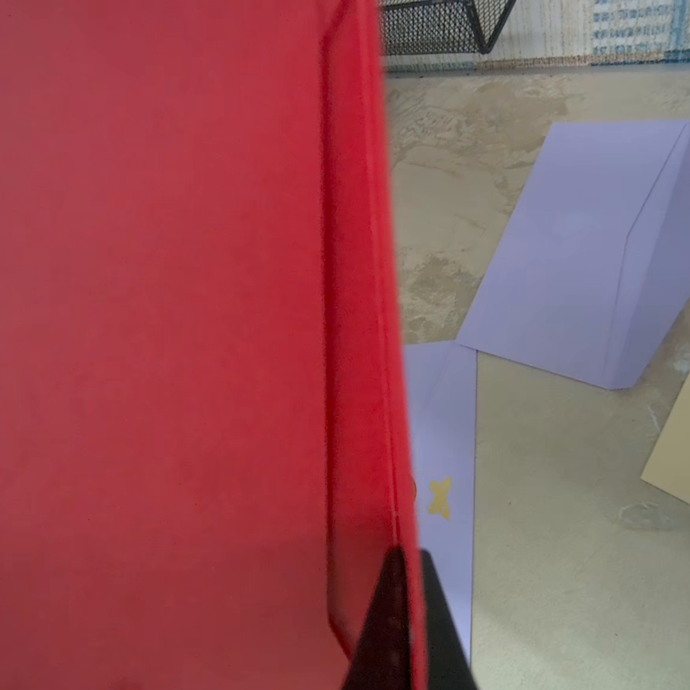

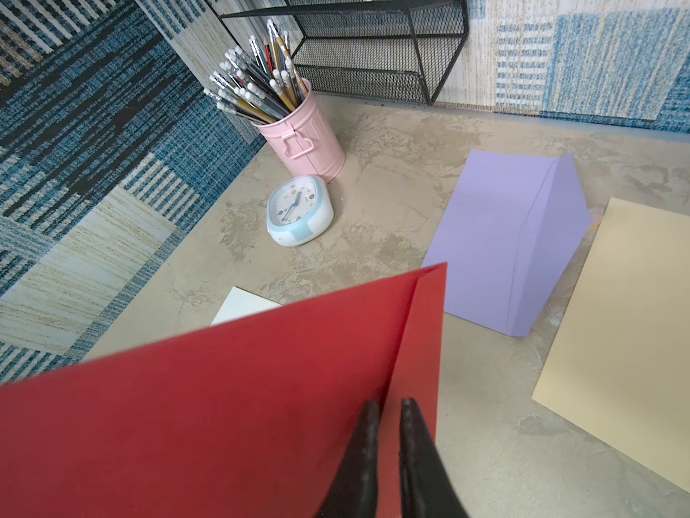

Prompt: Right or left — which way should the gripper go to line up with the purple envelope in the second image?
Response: right

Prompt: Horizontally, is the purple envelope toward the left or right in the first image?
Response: right

